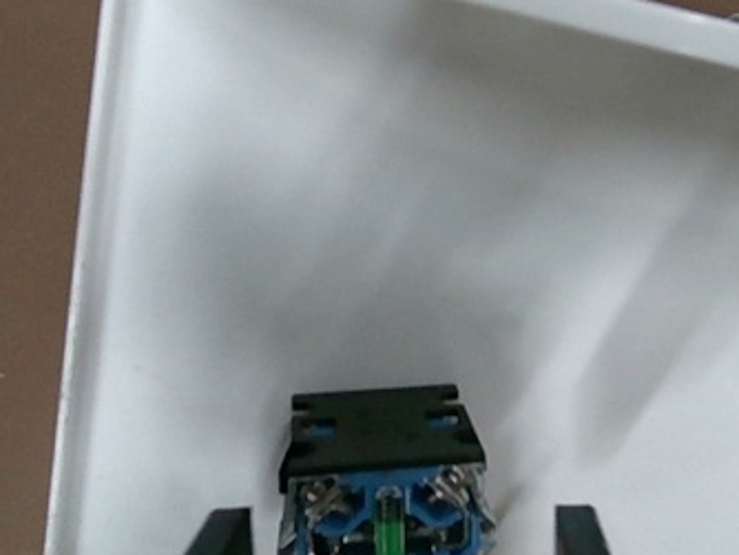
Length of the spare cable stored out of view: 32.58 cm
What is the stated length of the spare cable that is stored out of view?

The stated length of the spare cable is 32.58 cm.

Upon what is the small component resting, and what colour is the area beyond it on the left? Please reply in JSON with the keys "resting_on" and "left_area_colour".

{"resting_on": "white tray-like surface with raised edges", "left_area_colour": "brown"}

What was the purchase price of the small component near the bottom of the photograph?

The purchase price cannot be determined from the photograph.

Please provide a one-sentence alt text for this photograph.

A small component with a black top, blue parts and a green centre lies between two dark gripper fingertips in a white tray-like container.

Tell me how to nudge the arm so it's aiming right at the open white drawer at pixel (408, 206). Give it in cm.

That's 0.1 centimetres to the right and 6.5 centimetres up.

